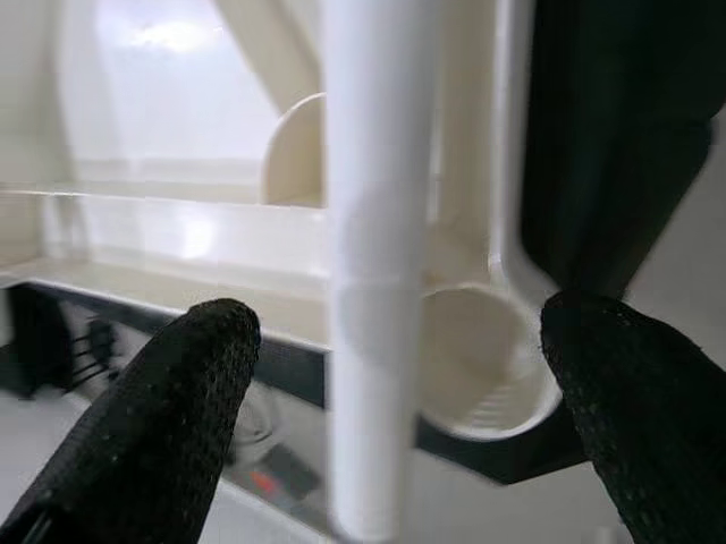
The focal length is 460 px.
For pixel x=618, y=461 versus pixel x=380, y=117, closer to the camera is pixel x=618, y=461.
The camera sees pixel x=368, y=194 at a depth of 10cm.
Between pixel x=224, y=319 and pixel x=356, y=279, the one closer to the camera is pixel x=224, y=319.
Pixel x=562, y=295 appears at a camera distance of 10cm.
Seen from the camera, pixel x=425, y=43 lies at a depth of 9cm.
